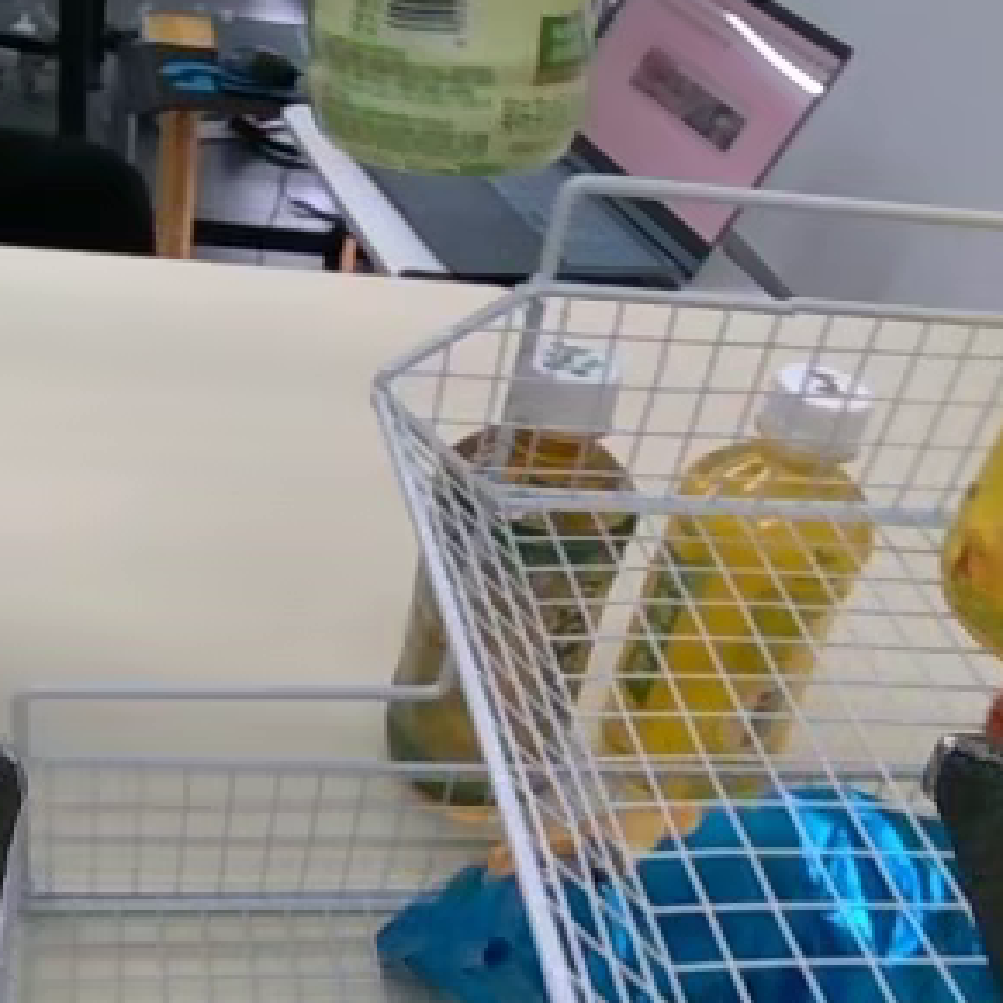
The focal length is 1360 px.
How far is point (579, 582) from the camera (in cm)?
37.9
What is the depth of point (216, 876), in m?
0.404
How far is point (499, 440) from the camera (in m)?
0.319
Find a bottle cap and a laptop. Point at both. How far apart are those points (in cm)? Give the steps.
Bottle cap: at (817, 413), depth ≈ 37.2 cm
Laptop: at (710, 74), depth ≈ 120.3 cm
Gap across the image ≈ 48.2 cm
Depth gap = 120.3 - 37.2 = 83.1 cm
Straight-line distance = sqrt(gap across the image^2 + depth gap^2) = sqrt(48.2^2 + 83.1^2) = 96.1 cm
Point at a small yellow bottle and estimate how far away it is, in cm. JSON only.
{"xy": [427, 731], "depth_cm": 40.9}
